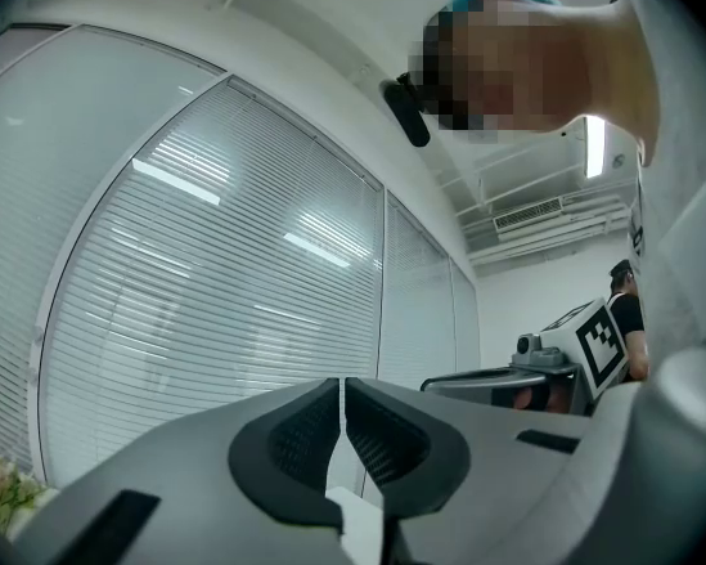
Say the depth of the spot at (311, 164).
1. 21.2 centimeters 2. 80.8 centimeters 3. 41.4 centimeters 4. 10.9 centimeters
2.
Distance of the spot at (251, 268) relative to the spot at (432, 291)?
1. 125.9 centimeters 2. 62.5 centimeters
1.
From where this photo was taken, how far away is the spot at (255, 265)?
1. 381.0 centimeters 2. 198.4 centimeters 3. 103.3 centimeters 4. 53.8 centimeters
4.
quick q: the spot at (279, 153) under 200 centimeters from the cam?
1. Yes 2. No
1.
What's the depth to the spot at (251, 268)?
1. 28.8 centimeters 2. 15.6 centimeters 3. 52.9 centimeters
3.
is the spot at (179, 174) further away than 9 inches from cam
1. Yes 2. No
1.
